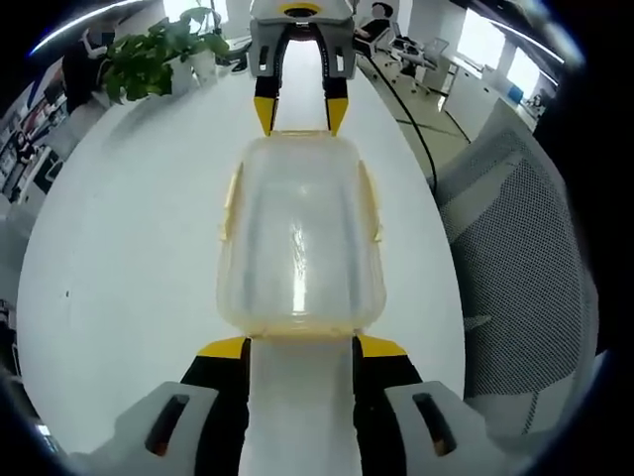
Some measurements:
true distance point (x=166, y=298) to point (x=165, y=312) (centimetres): 1.5
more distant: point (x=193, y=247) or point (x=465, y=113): point (x=465, y=113)
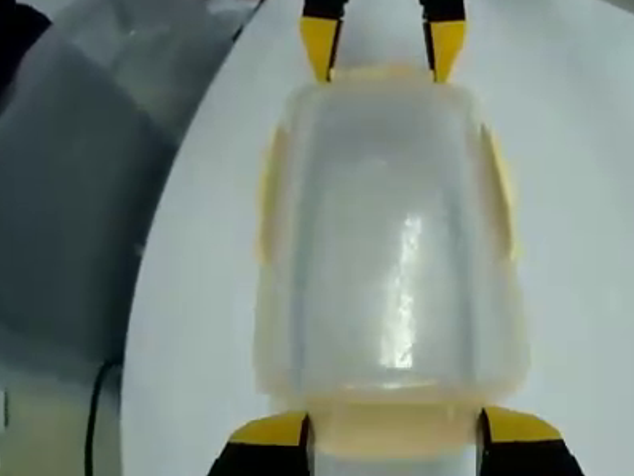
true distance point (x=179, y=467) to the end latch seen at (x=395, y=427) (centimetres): 17.3
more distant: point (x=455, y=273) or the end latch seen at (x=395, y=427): point (x=455, y=273)
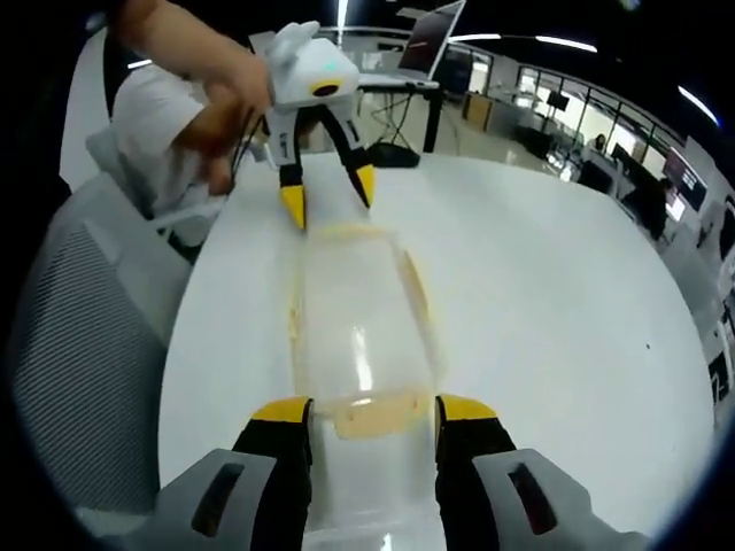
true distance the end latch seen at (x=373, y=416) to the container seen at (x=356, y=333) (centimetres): 6.8
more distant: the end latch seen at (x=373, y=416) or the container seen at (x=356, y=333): container
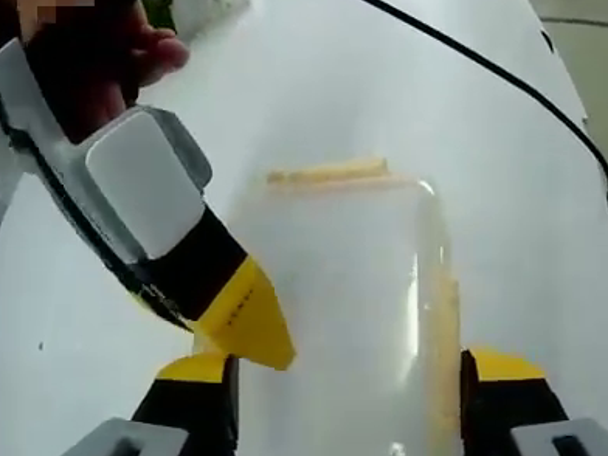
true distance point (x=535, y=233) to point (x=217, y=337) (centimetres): 18.5
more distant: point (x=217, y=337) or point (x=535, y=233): point (x=535, y=233)
